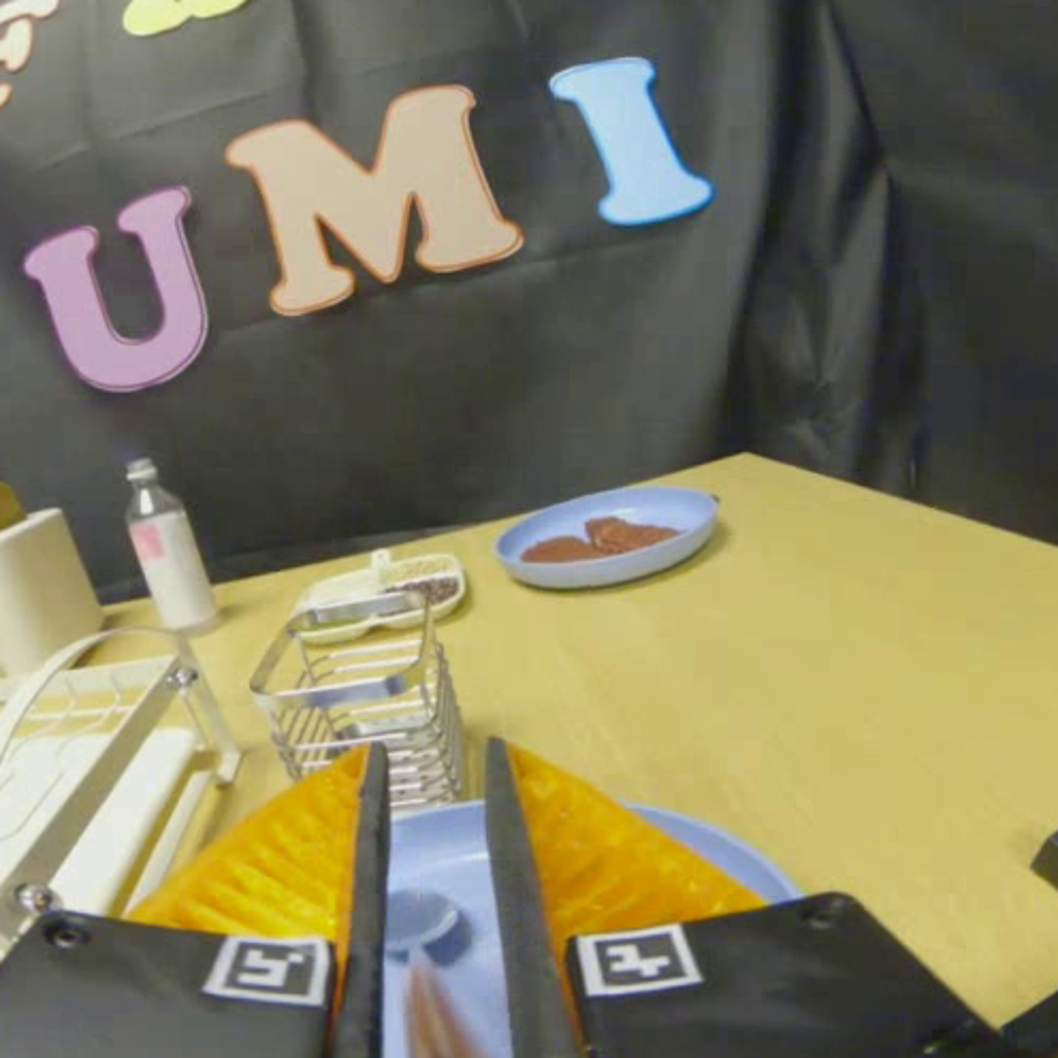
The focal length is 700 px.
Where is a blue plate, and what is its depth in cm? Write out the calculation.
Position in the image: (651, 506)
Opposite edges: (498, 556), (712, 520)
Size in pixels = √((712 - 498)² + (556 - 520)²) = 217 px
True size ≈ 19.0 cm
Distance = focal length × true size / size in pixels = 700 × 19.0 / 217 = 61.3 cm
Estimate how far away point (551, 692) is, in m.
0.377
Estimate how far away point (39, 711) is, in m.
0.494
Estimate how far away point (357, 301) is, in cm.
93.1
